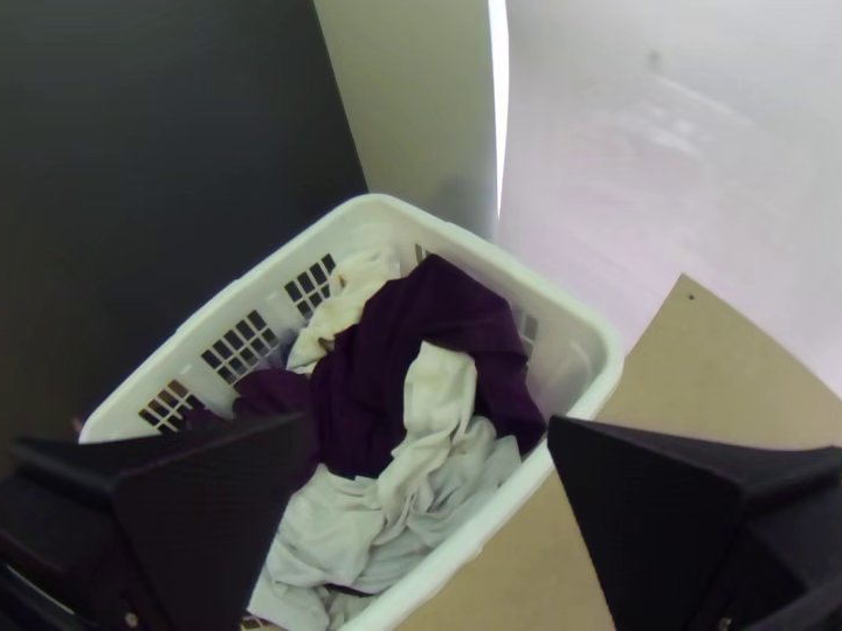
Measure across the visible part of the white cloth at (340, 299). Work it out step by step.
Actual size ~ 20.5 cm
Endpoints: (288, 357), (389, 247)
Size in the image = sqrt((389 - 288)**2 + (357 - 247)**2) = 149 px
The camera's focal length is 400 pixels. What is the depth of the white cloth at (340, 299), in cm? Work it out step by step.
Distance = focal length * actual size / size in the image = 400 * 20.5 / 149 = 55.0 cm
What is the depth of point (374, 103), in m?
0.89
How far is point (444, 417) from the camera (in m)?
0.40
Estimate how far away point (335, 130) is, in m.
1.04
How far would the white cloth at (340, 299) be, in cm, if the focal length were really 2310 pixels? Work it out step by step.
Distance = focal length * actual size / size in the image = 2310 * 20.5 / 149 = 317.8 cm
